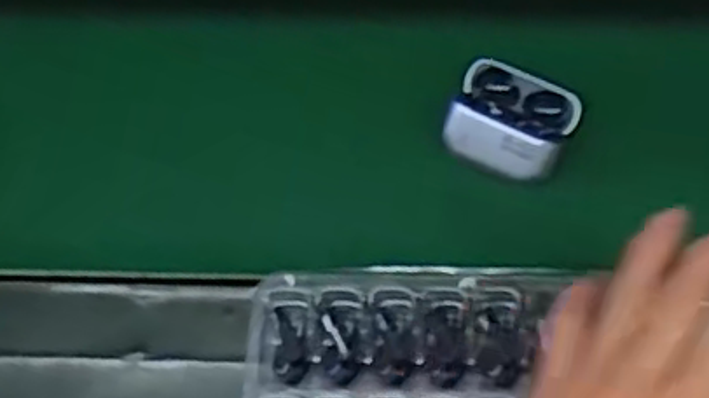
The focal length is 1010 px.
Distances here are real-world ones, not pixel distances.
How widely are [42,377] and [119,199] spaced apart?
415mm

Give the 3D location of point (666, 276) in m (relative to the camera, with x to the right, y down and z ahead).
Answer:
(0.116, 0.029, 0.366)

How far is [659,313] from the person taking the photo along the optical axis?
0.36 m

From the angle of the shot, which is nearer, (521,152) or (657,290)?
(657,290)

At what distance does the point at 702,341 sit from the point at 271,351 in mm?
207

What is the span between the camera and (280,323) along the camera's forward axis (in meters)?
0.48

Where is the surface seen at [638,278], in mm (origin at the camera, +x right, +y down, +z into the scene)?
(106, 30, 367)

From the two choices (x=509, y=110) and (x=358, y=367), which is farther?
(x=509, y=110)

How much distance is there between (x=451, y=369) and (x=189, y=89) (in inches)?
21.32

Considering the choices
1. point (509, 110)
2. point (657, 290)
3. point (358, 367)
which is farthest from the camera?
point (509, 110)

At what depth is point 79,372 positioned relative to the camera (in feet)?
1.75

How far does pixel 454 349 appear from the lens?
1.533 ft

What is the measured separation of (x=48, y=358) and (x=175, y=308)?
0.221 feet

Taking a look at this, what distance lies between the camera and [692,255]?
0.37 meters

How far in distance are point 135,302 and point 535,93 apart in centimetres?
22.9

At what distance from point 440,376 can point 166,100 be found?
0.58 meters

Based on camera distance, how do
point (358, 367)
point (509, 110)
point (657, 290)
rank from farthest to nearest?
point (509, 110), point (358, 367), point (657, 290)

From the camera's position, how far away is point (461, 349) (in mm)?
465

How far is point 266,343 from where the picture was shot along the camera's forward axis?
0.48 meters

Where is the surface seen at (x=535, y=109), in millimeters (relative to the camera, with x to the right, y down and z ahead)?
(94, -47, 519)

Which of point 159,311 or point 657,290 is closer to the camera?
point 657,290

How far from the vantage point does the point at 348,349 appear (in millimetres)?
475

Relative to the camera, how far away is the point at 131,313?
1.751 feet
